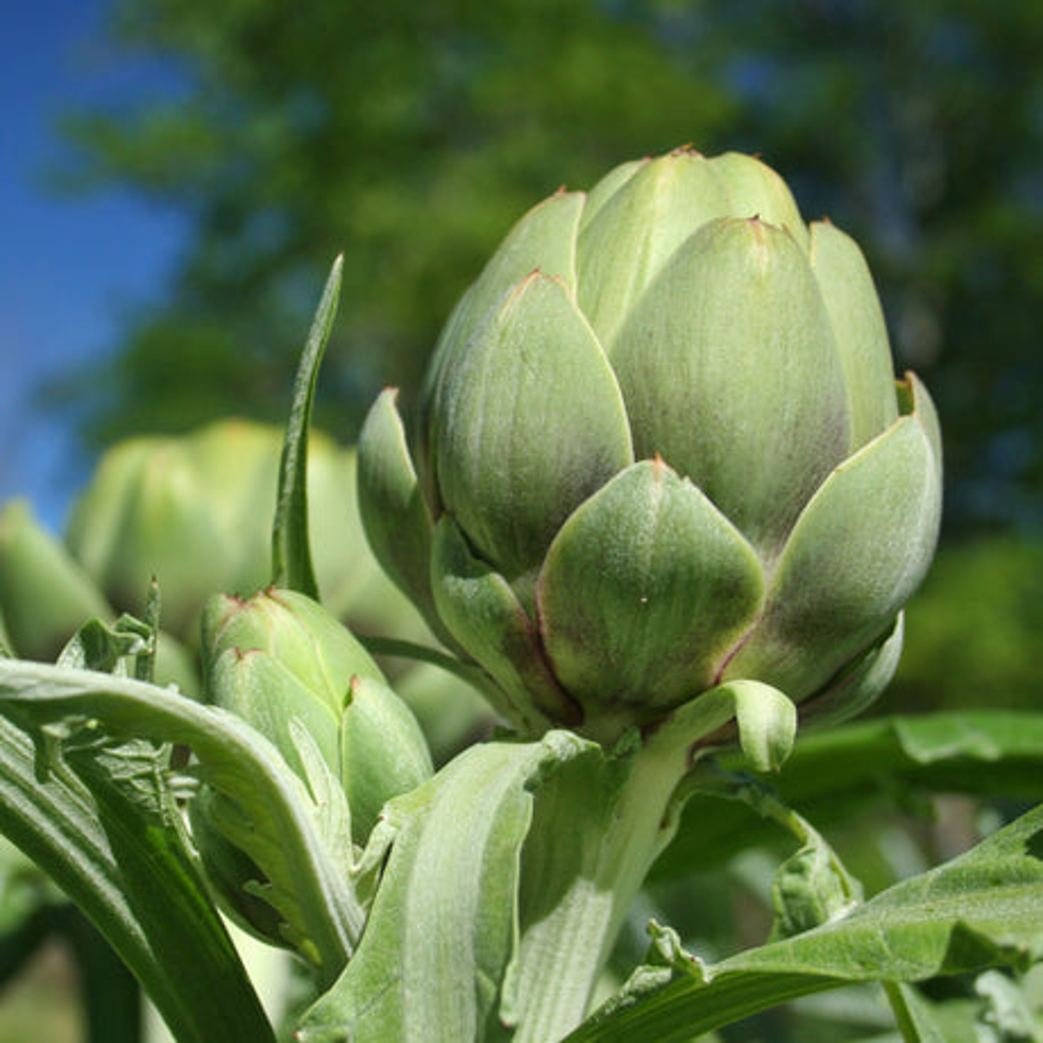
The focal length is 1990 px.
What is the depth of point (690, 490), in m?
0.326
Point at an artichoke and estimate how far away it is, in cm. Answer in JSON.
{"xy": [663, 459], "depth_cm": 33.3}
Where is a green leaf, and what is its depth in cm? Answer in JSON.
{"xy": [295, 456], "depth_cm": 36.0}
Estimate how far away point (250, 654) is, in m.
0.331
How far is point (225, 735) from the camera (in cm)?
31.0
